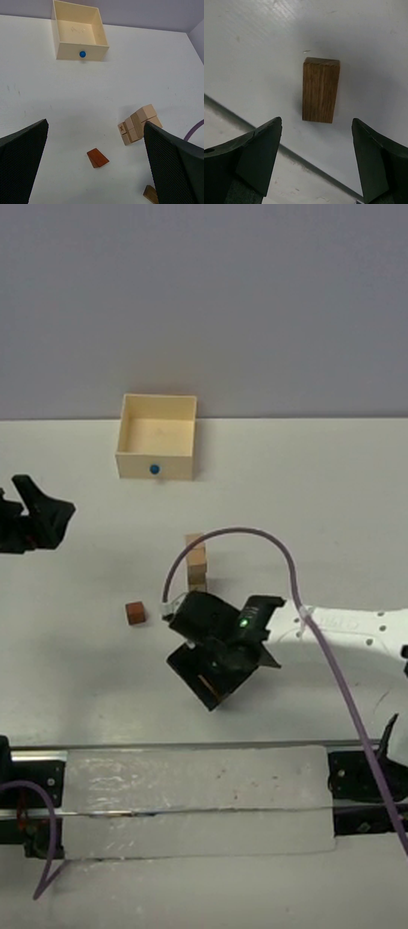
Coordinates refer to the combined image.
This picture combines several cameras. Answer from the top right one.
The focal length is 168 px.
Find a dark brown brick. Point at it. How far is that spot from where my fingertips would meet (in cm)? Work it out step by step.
Where the fingertips would meet: at (316, 121), depth ≈ 14.9 cm
Dark brown brick: at (321, 90), depth ≈ 14.4 cm
Ahead = object depth − fingertip depth = 14.4 − 14.9 = -0.5 cm
Right of the fingertips ≈ 0.5 cm
Down from the fingertips ≈ -2.8 cm
Distance = √(ahead² + right² + down²) = √((-0.5)² + 0.5² + (-2.8)²) = 2.9 cm
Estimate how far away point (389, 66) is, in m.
0.141
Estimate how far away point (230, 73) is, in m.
0.157
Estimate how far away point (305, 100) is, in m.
0.151
